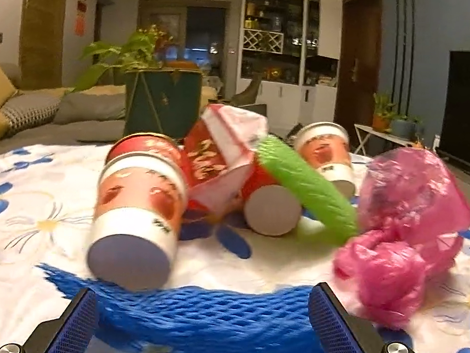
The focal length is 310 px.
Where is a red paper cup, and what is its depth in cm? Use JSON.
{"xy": [142, 188], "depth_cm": 18.7}
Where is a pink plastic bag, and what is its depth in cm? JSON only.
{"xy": [411, 209], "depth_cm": 19.9}
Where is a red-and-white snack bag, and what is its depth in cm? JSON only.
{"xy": [220, 145], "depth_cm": 29.9}
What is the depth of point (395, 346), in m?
0.067
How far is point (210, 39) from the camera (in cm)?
431.7
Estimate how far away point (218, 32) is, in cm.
425.6
